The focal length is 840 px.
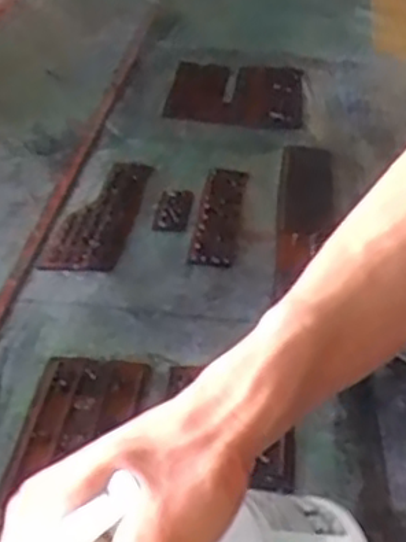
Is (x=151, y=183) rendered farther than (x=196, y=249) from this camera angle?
Yes

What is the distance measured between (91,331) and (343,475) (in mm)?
256

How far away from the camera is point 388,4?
186.6 cm

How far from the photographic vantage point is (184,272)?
795 millimetres

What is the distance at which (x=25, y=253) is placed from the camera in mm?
802

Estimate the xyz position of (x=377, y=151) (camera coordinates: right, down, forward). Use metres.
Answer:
(0.221, -0.150, 1.056)

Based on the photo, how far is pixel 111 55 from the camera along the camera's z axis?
129.6cm

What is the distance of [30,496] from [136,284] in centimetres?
45.6

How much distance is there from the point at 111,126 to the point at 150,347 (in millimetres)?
506

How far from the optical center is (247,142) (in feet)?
3.647

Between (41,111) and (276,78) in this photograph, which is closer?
(41,111)

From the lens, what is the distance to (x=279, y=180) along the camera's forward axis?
972mm

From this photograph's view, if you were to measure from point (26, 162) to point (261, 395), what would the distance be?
71.5 centimetres

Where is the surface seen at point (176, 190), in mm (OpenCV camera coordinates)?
(-29, -90, 939)

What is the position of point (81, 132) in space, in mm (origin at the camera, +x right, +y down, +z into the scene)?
(-150, -171, 1059)

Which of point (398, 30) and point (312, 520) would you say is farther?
point (398, 30)

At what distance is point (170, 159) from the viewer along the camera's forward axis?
3.387ft

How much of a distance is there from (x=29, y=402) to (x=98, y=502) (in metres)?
0.326

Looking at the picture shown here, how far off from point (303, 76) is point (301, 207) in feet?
1.552

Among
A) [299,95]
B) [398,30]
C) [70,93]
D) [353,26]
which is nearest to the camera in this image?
[70,93]

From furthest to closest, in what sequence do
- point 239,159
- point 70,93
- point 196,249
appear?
point 70,93, point 239,159, point 196,249

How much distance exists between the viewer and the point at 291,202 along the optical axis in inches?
36.50

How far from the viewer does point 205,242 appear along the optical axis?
83.6 cm
